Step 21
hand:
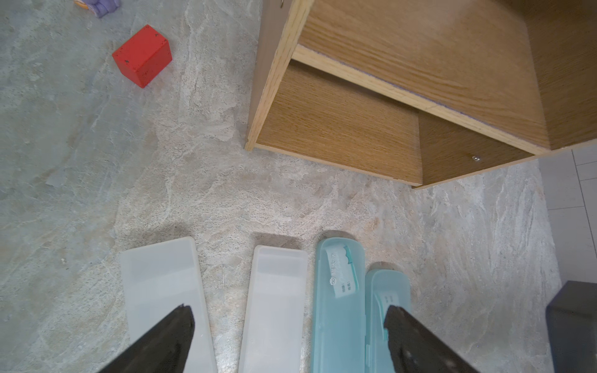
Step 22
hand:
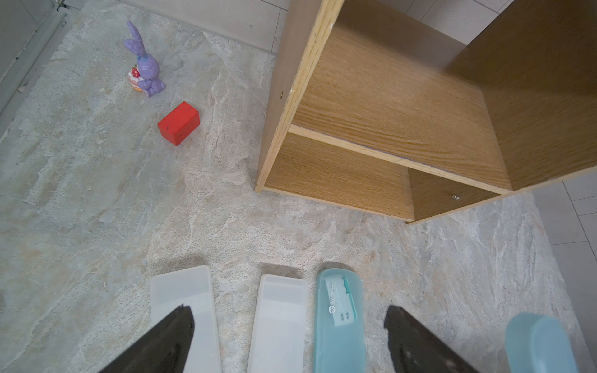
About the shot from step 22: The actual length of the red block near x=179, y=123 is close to 2.5 inches.
